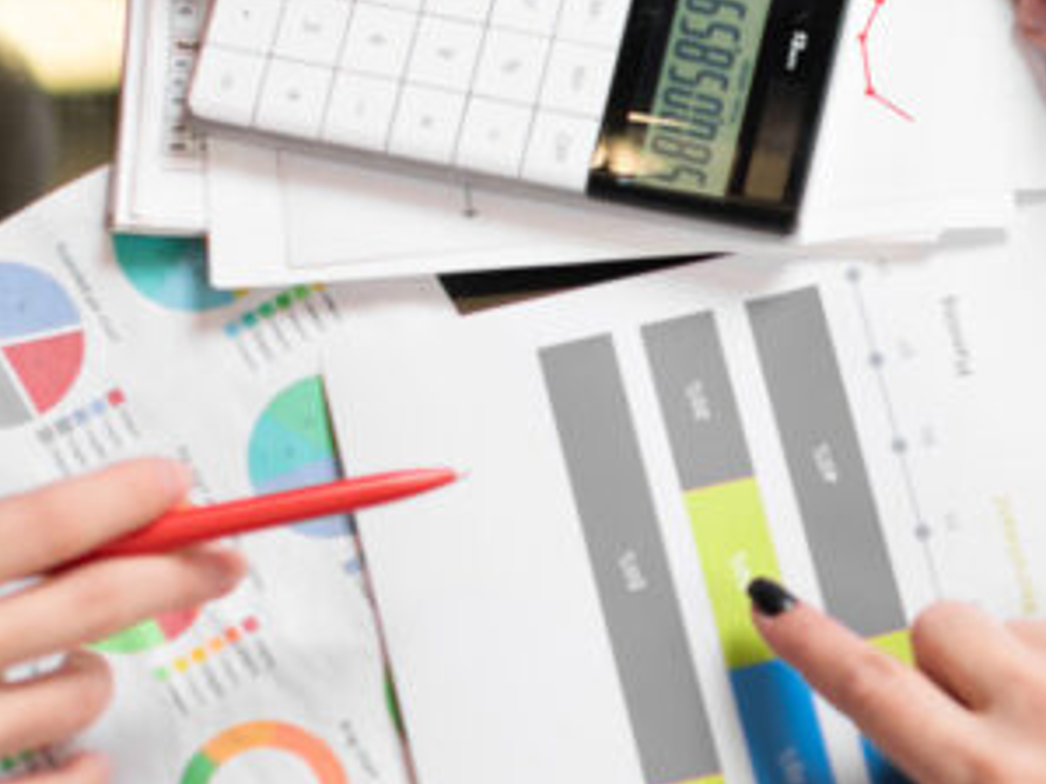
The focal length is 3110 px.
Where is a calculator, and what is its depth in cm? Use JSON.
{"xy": [529, 26], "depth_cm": 79.5}
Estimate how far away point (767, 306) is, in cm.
80.4
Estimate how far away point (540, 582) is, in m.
0.794
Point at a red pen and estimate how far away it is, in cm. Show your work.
Pixel: (267, 512)
Opposite edges: (78, 558), (460, 470)
Span in pixels = √((460 − 78)² + (558 − 470)²) = 392 px
True span ≈ 9.6 cm
Distance from the camera = focal length × true span / span in pixels = 3110 × 9.6 / 392 = 76.2 cm
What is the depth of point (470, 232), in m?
0.798
